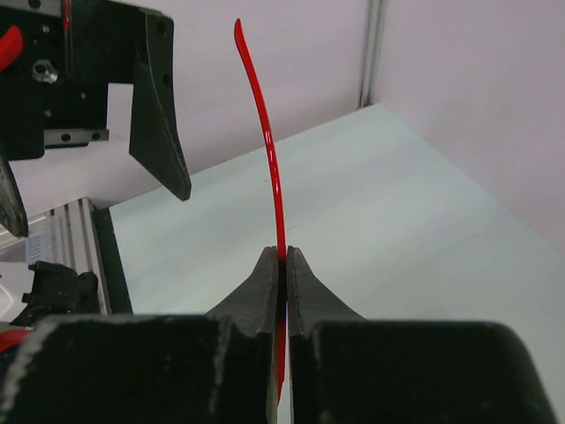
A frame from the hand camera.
<question>Camera-to-spot at pixel [285, 26] range in mm?</question>
<answer>About 712 mm.</answer>
<question>From the camera, how far is the spot at pixel [327, 146] in mm?</question>
<answer>About 815 mm.</answer>
<question>Estimate how far from the lens the spot at pixel [208, 171] is. Measure in mm.</question>
<answer>About 795 mm.</answer>
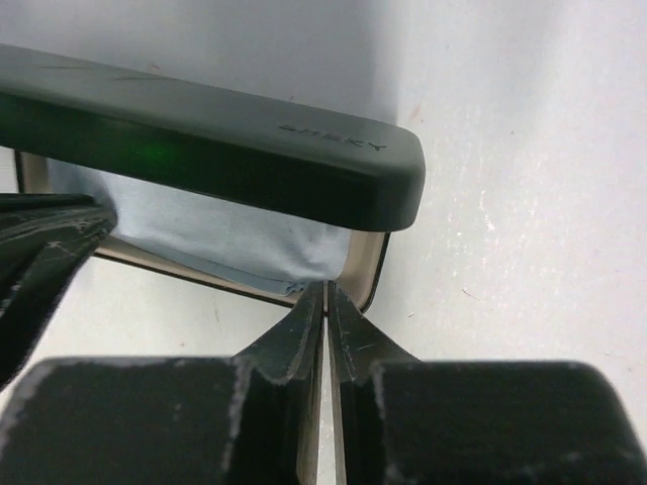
<question>Camera-to-spot at pixel [305, 295] range in mm?</question>
<answer>About 127 mm.</answer>
<question>From the camera, how far is the spot at pixel [62, 297] in mm?</question>
<answer>About 164 mm.</answer>
<question>Estimate how far from the lens the spot at pixel [291, 133] is. Measure in mm.</question>
<answer>About 89 mm.</answer>
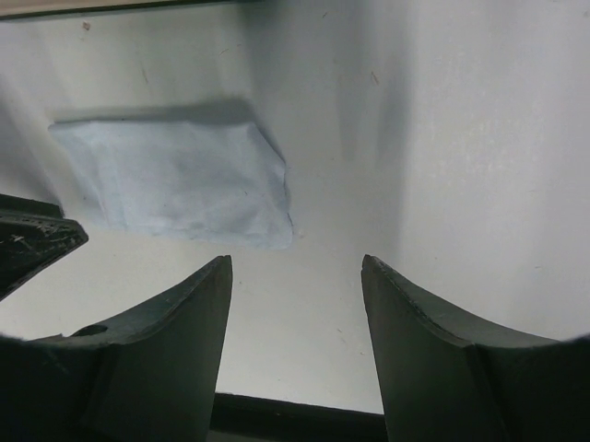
<question>Camera-to-spot at pixel [272, 119] range in mm?</question>
<answer>About 174 mm.</answer>
<question>From the camera, how far is the spot at pixel [99, 93] in mm?</question>
<answer>About 191 mm.</answer>
<question>Estimate how far from the lens the spot at pixel [545, 197] is. Measure in mm.</question>
<answer>About 157 mm.</answer>
